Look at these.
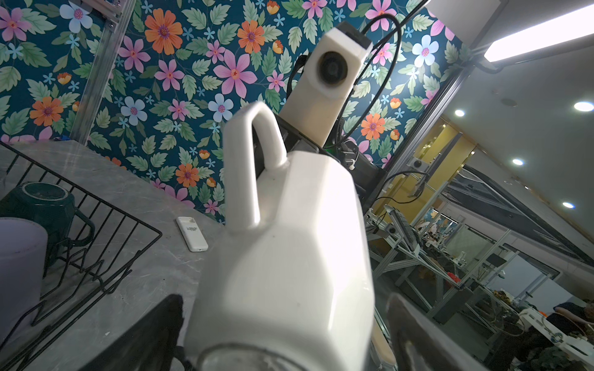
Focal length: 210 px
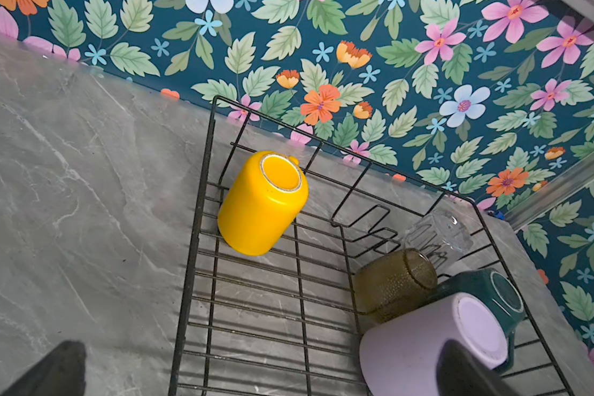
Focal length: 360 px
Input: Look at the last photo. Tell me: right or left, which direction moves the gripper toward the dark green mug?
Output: right
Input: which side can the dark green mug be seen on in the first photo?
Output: left
